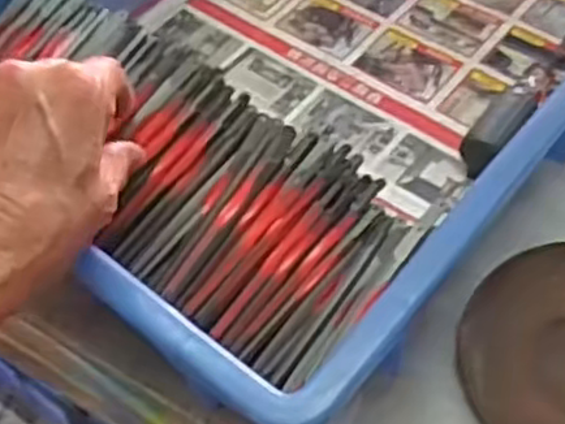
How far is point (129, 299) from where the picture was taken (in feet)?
1.10

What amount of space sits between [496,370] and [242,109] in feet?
0.54

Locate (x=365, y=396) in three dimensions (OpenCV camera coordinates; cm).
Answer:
(3.6, 7.9, 38.1)

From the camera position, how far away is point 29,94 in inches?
12.21

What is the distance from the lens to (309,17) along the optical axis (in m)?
0.53

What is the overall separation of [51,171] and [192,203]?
0.10 m

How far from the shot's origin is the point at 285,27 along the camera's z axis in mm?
521

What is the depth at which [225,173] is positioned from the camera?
15.54 inches

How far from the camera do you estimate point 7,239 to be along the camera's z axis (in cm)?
29.1

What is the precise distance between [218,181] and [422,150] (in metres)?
0.12

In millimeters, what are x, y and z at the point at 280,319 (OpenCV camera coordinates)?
(-1, 46, 376)

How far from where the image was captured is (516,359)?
0.39 meters

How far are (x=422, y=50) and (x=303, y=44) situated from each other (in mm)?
71

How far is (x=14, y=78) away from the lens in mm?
312

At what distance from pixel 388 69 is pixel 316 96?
0.05 meters

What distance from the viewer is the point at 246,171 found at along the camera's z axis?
0.39 m

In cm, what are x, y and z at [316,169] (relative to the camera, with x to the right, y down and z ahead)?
(1.6, -1.9, 38.8)
